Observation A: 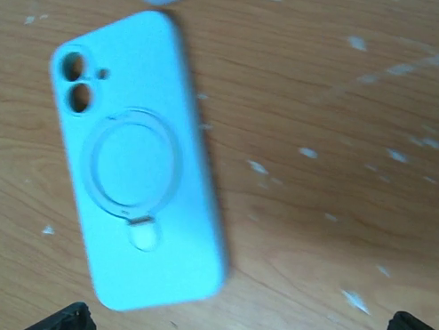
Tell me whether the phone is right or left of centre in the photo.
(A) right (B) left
(B) left

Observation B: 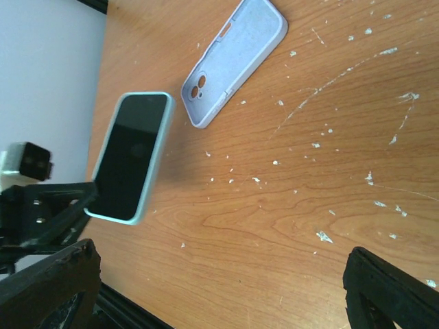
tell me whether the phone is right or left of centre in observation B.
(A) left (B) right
(A) left

